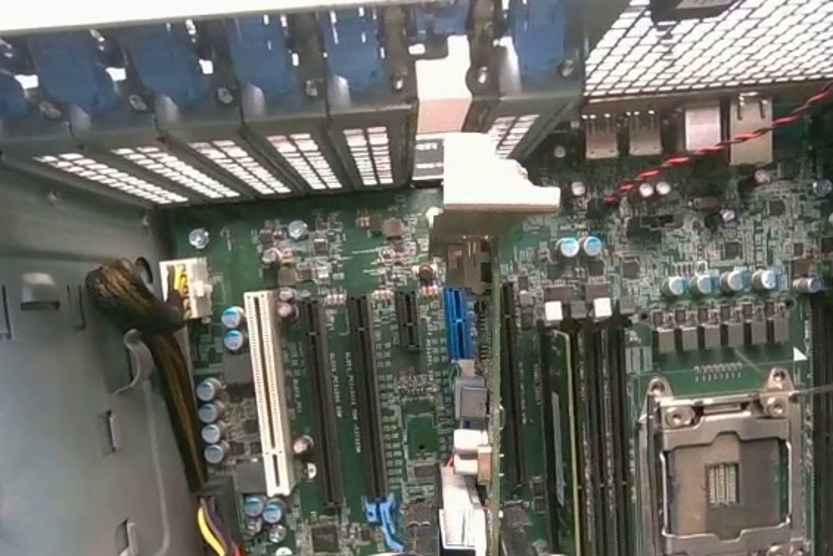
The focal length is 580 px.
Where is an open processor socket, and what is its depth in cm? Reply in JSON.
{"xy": [721, 484], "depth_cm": 26.3}
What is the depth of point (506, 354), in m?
0.253
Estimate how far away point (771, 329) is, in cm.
25.3
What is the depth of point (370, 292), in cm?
25.0
